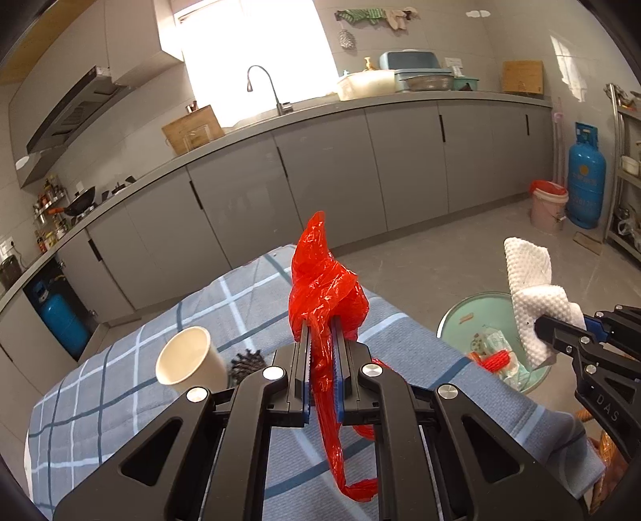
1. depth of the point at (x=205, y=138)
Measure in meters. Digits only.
1.252
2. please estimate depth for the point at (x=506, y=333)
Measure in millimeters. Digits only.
385
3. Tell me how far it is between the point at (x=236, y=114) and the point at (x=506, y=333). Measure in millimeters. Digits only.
1710
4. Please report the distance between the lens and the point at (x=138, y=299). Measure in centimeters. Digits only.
126.8
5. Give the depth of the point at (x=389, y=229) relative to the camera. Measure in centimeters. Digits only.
128.5
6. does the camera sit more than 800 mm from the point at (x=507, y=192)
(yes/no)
Yes.
